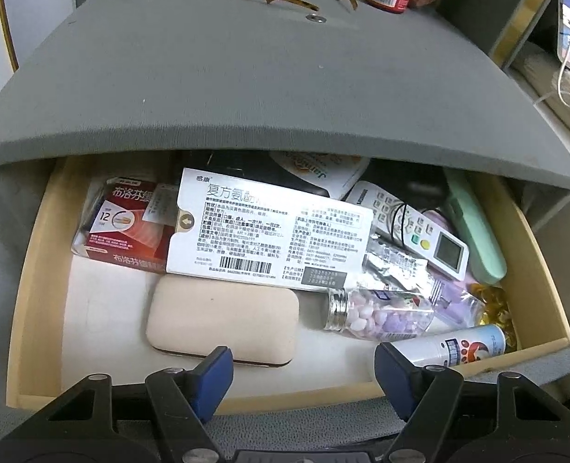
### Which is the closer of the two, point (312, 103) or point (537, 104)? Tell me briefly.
That's point (312, 103).

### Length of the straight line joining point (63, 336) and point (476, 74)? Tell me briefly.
approx 17.5 inches

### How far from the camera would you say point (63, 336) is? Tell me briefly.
The camera is 8.2 inches from point (63, 336).

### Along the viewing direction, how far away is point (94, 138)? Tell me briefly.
6.1 inches.

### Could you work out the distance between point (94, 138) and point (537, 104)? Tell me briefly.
I get 18.7 inches.

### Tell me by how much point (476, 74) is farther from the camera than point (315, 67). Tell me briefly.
Estimated 2.8 inches.

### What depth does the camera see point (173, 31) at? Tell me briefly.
Roughly 9.0 inches from the viewpoint.

